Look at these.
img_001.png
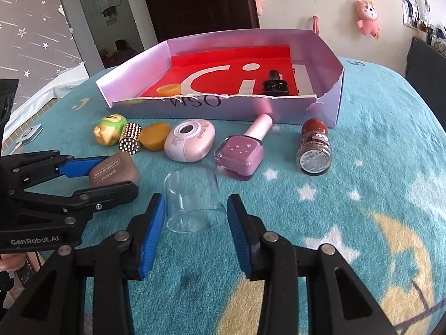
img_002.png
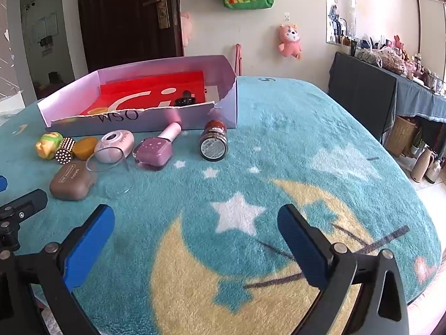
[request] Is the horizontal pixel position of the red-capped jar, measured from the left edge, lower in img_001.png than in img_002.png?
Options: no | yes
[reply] no
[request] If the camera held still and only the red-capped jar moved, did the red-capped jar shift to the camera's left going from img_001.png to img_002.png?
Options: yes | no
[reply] yes
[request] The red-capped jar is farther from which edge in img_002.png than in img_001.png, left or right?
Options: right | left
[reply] right
